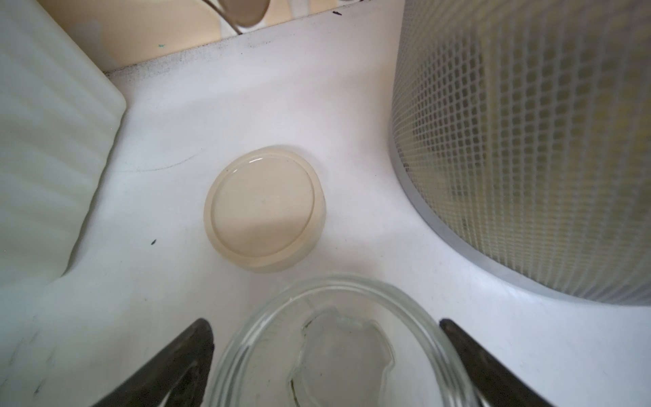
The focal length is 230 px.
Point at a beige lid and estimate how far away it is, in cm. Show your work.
Location: (265, 202)
Opposite edges: (245, 268), (286, 150)
Size in pixels = √((286 - 245)² + (268 - 150)²) = 125 px
Physical size ≈ 8.5 cm
Distance from the camera = focal length × physical size / size in pixels = 230 × 8.5 / 125 = 15.6 cm
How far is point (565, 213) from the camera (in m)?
0.079
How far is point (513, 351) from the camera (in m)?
0.121
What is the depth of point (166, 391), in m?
0.068
